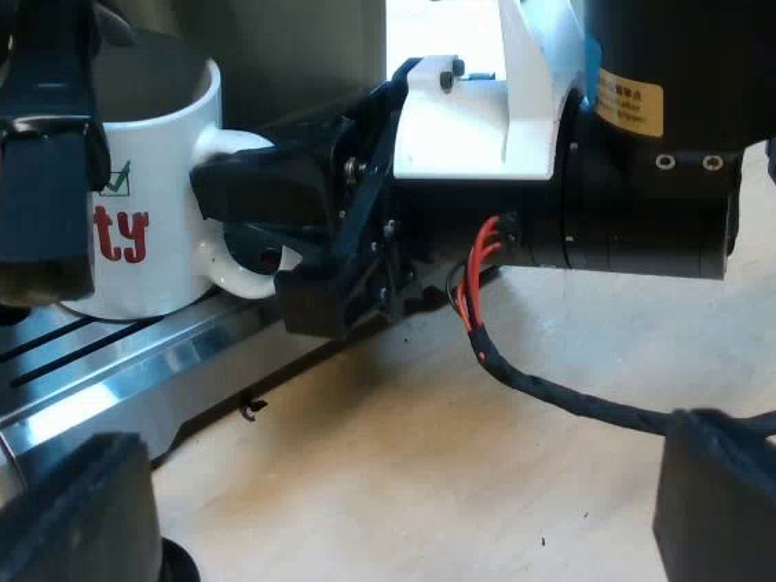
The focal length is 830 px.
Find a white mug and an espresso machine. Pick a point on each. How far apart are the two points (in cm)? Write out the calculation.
White mug: at (163, 255), depth ≈ 33.1 cm
Espresso machine: at (28, 381), depth ≈ 32.4 cm
Difference across the image ≈ 7.0 cm
Depth difference = 33.1 − 32.4 = 0.7 cm
Total distance = √(difference across the image² + depth difference²) = √(7.0² + 0.7²) = 7.0 cm
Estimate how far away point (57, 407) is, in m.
0.32
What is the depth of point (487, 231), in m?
0.27
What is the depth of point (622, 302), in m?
0.48
